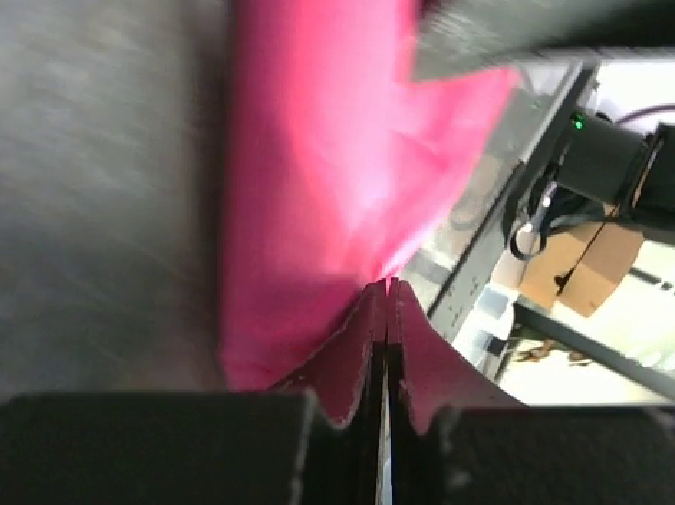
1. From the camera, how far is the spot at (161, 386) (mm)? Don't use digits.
One hundred eight millimetres.
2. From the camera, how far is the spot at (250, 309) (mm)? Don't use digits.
One hundred eleven millimetres.
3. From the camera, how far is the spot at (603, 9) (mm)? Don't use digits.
One hundred eleven millimetres.
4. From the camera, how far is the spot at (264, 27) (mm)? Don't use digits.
Eighty millimetres.
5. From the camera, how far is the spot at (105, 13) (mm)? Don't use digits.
Sixty-two millimetres.
